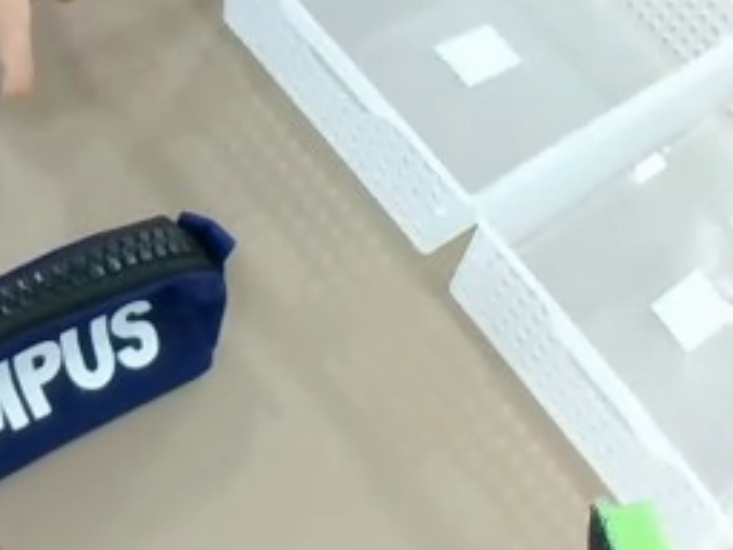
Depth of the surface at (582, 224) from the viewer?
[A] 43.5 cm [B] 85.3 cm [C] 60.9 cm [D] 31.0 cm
[C] 60.9 cm
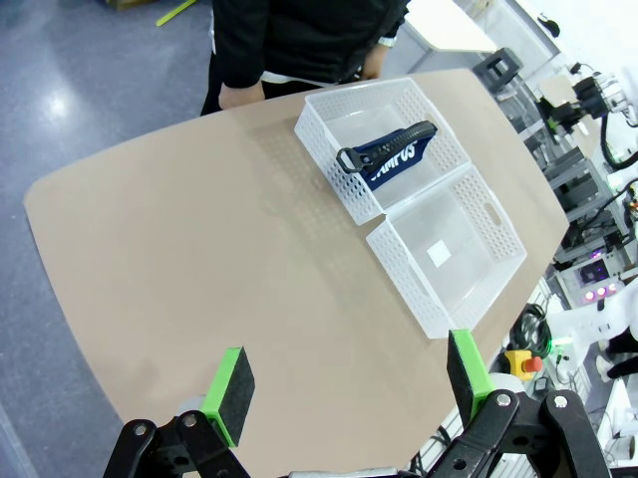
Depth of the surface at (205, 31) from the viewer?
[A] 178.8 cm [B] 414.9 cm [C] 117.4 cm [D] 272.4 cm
[A] 178.8 cm
